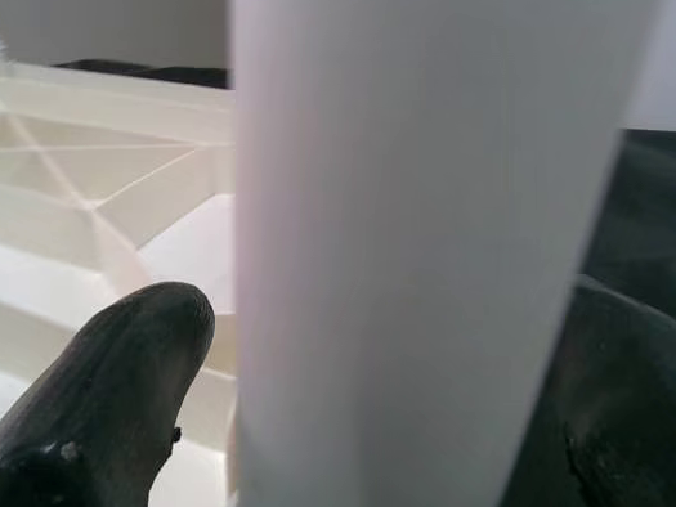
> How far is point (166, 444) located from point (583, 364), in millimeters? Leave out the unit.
61
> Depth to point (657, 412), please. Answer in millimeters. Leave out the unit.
66
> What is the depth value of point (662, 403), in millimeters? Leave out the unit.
65
